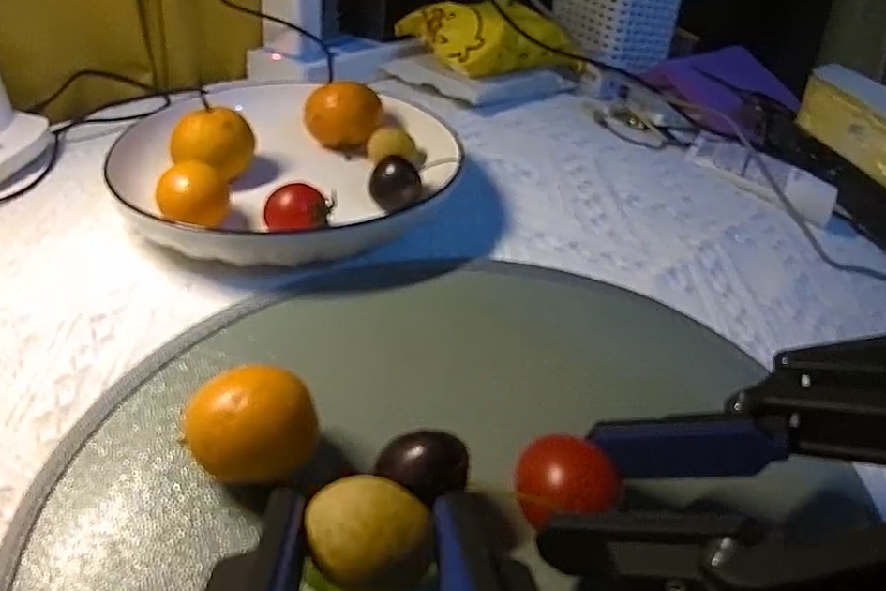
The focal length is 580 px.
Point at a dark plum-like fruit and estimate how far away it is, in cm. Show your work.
Pixel: (423, 463)
Opposite edges: (391, 440), (466, 485)
Span in pixels = sqrt((466 - 391)**2 + (485 - 440)**2) = 87 px
Actual span ~ 2.2 cm
Depth = focal length * actual span / span in pixels = 580 * 2.2 / 87 = 14.7 cm
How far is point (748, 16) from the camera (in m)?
0.701
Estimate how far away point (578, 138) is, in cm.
35.9
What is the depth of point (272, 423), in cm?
14.3
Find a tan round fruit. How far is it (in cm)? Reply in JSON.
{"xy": [368, 536], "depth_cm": 10.6}
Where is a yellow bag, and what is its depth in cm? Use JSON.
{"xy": [484, 37], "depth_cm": 35.9}
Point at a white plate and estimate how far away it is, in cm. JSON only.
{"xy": [437, 135], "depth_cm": 28.8}
